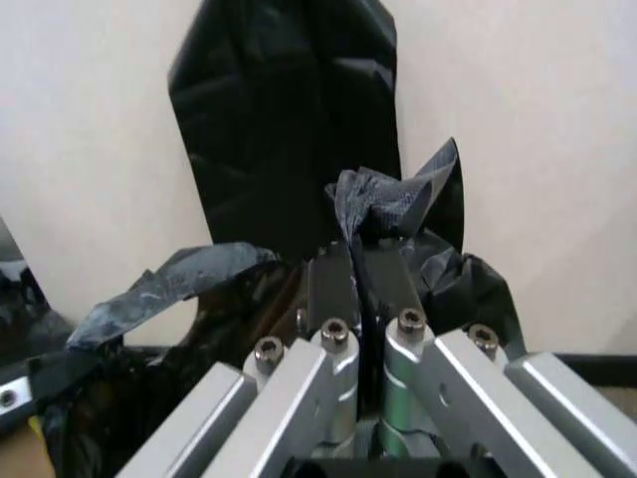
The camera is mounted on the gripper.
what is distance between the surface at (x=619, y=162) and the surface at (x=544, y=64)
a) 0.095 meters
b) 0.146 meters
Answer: b) 0.146 meters
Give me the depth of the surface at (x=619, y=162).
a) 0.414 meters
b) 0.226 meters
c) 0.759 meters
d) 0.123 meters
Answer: a) 0.414 meters
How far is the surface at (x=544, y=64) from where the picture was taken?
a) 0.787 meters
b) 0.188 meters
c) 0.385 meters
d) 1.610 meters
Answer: c) 0.385 meters
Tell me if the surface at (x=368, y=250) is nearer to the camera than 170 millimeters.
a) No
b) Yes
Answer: b) Yes
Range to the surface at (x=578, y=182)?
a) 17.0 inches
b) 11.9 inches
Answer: a) 17.0 inches
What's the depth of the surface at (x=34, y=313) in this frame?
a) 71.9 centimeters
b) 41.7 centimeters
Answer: a) 71.9 centimeters
